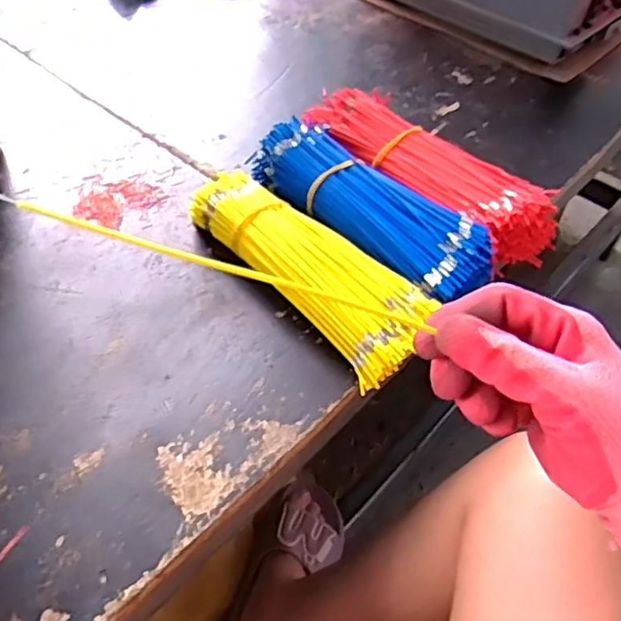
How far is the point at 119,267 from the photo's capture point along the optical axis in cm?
55.1

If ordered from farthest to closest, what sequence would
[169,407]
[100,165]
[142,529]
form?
[100,165] > [169,407] > [142,529]

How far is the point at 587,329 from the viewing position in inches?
11.32

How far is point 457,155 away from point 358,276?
19.7 centimetres

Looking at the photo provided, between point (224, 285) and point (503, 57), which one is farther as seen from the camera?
point (503, 57)

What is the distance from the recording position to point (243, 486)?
0.421 metres

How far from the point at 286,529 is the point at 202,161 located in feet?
1.381

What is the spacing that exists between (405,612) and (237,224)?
34.3 cm

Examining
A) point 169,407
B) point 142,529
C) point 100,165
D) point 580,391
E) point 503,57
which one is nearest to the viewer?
point 580,391

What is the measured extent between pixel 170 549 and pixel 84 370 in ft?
0.529

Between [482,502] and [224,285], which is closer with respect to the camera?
[482,502]

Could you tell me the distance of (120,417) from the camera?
0.452 meters

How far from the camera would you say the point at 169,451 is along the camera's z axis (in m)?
0.436

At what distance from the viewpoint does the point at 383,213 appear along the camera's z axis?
0.554 meters

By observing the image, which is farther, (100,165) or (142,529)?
(100,165)

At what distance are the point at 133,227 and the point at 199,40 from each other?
36.5cm

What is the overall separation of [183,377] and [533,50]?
0.642 meters

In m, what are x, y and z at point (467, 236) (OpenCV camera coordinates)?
(0.131, -0.061, 0.537)

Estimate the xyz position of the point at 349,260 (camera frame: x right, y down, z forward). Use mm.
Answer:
(31, -40, 511)

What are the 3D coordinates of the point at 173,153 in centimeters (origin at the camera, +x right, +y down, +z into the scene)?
(-13.9, -16.0, 65.3)

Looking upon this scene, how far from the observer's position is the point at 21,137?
0.669 meters

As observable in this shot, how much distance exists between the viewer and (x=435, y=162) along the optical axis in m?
0.608

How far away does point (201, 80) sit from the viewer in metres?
0.760
